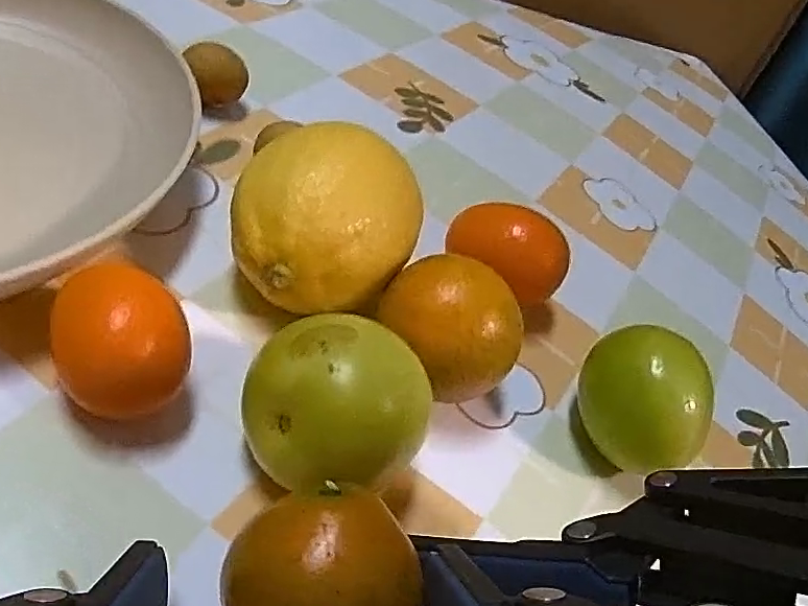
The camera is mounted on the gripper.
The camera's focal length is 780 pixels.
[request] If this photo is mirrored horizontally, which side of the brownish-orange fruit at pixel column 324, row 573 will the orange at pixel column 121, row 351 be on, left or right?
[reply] right
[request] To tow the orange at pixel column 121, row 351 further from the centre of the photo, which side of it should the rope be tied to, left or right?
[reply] left
